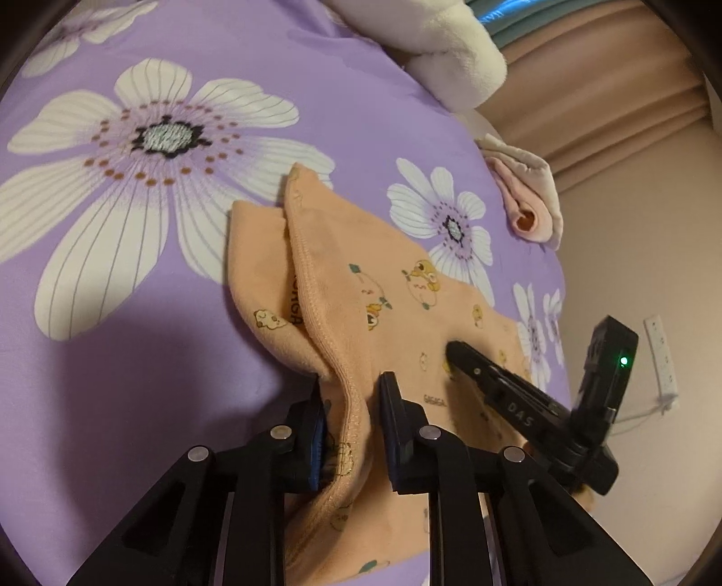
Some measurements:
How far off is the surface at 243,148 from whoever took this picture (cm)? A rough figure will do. Estimated at 16 cm.
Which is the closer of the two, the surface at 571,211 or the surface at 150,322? The surface at 150,322, by the look of it.
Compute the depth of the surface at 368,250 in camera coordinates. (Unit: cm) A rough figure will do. The surface at 368,250 sits about 19 cm away.
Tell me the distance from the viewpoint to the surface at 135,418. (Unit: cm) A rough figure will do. The depth is 7 cm.
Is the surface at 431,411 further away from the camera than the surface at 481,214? No.
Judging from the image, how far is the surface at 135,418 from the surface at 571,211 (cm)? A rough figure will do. They're about 173 cm apart.
